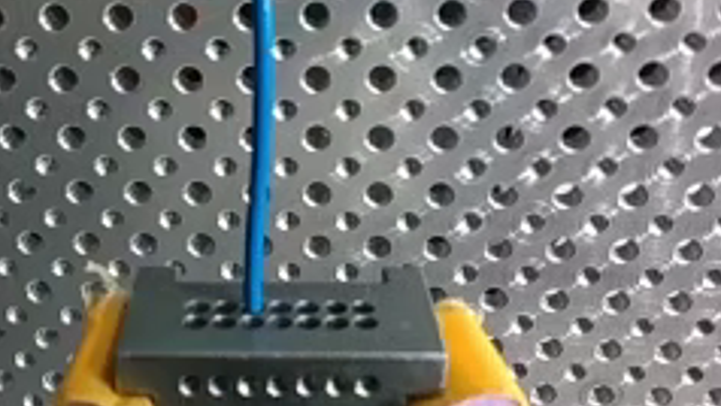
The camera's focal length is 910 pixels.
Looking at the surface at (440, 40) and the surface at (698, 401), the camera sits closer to the surface at (440, 40).
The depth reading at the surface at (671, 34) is 28 cm.
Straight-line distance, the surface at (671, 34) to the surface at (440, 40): 7 cm.
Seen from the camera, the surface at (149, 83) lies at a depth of 28 cm.
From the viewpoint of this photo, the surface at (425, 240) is 31 cm away.
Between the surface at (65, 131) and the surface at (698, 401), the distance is 24 cm.
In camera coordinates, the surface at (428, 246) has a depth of 32 cm.
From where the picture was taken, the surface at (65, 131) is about 29 cm away.
